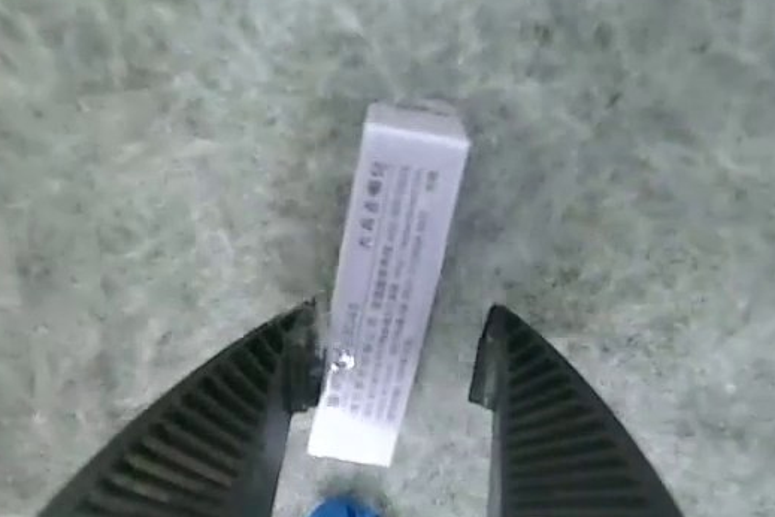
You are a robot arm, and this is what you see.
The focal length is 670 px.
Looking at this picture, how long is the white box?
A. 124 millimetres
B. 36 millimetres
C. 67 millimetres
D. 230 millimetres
C

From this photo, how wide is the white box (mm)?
17 millimetres

